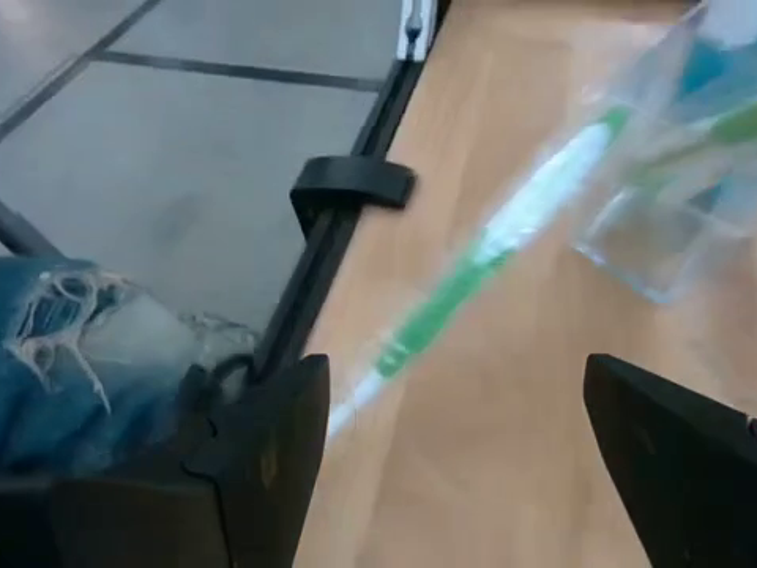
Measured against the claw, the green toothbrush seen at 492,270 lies right.
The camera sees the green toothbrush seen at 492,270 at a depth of 22 centimeters.
